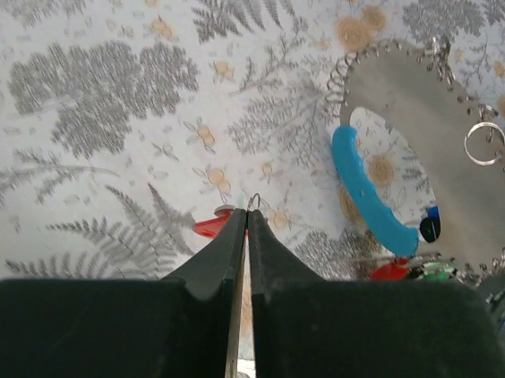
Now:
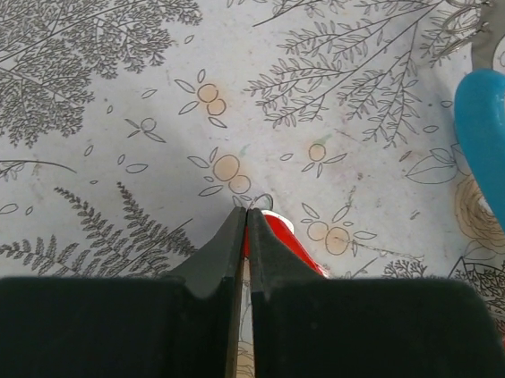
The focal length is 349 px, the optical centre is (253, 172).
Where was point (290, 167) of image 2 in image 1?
[252, 177]
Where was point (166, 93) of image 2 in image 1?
[177, 130]
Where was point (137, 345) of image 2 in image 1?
on the gripper
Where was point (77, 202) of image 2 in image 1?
[120, 195]
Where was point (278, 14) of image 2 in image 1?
[242, 89]
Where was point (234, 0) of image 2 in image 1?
[217, 79]
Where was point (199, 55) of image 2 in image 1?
[197, 109]
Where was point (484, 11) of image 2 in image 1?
[345, 96]
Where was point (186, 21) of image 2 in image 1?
[189, 87]
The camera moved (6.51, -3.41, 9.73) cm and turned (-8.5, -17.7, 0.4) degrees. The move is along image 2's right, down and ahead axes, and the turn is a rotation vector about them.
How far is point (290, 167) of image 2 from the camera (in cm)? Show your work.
In image 1: (252, 177)
Lens distortion: small
With the camera's turn undone = (252, 177) rotated by (8.5, 17.7, -0.4) degrees = (364, 123)
Shift in x = 364 - 290 = 74 px
Pixels from centre = 364 - 253 = 111 px
Depth = (focal length * move right - pixels from centre * move ahead) / shift = (349 * 6.51 - 111 * 9.73) / 74 = (2271.99 - 1080.03) / 74 = 1191.96 / 74 = 16.1 cm
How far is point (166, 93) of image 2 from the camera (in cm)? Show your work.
In image 1: (177, 130)
Lens distortion: small
With the camera's turn undone = (177, 130) rotated by (8.5, 17.7, -0.4) degrees = (285, 77)
Shift in x = 285 - 166 = 119 px
Pixels from centre = 285 - 253 = 32 px
Depth = (focal length * move right - pixels from centre * move ahead) / shift = (349 * 6.51 - 32 * 9.73) / 119 = (2271.99 - 311.36) / 119 = 1960.63 / 119 = 16.5 cm
